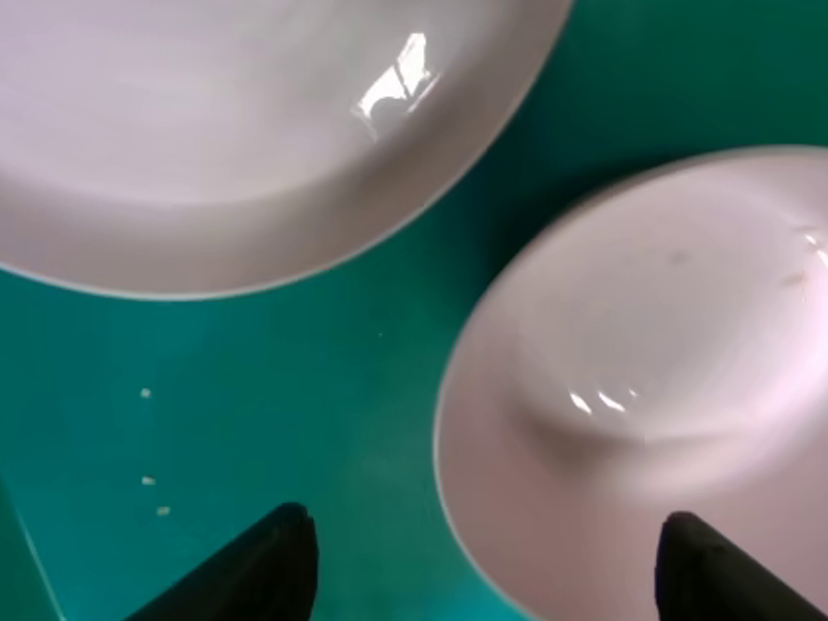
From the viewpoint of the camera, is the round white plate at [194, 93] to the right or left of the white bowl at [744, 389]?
left

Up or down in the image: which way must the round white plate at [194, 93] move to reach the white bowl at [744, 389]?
down

